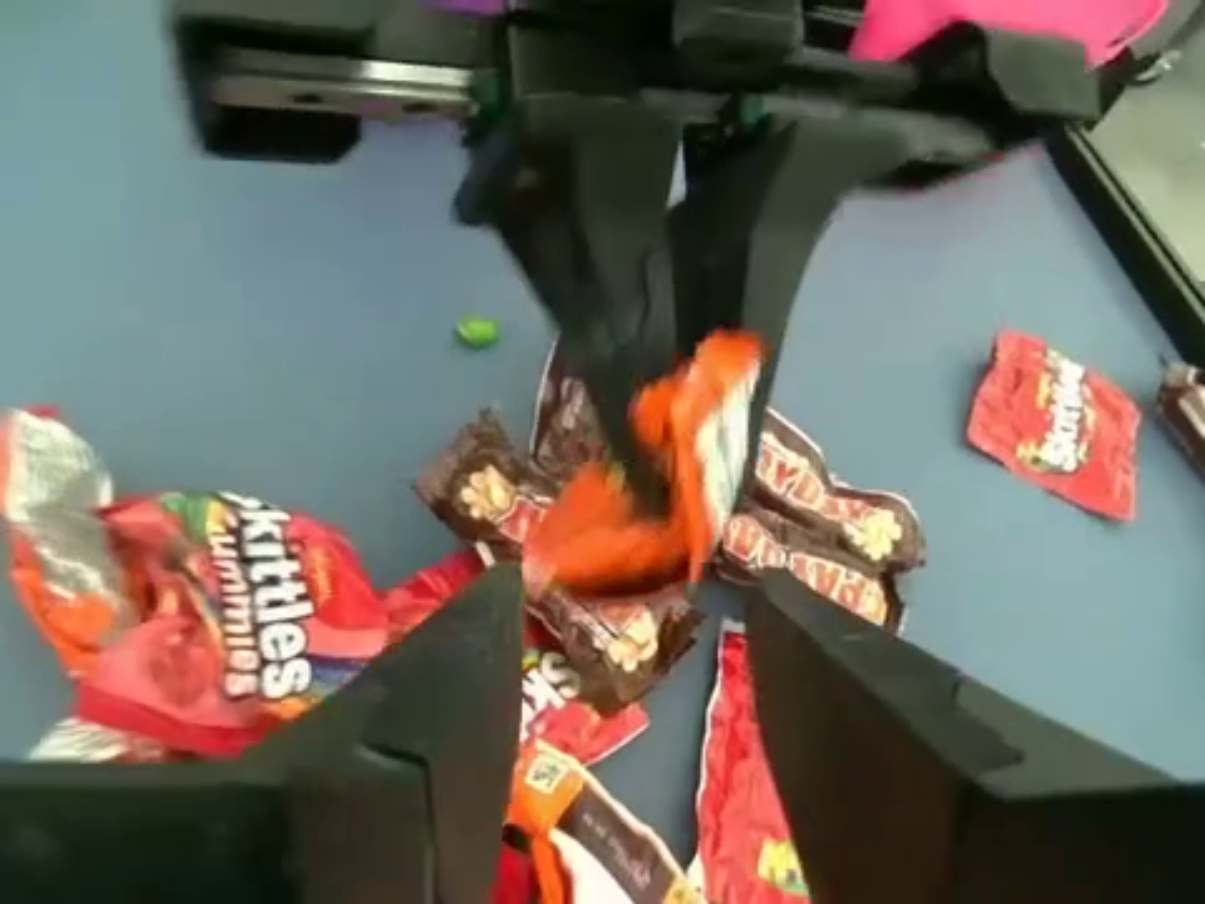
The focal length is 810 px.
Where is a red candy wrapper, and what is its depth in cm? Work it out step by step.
Location: (1055, 418)
Edges: (983, 385), (1134, 458)
Size in the image = sqrt((1134 - 983)**2 + (458 - 385)**2) = 168 px
True size ~ 7.4 cm
Depth = focal length * true size / size in the image = 810 * 7.4 / 168 = 35.7 cm
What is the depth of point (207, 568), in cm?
19.4
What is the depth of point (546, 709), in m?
0.218
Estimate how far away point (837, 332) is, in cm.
36.0
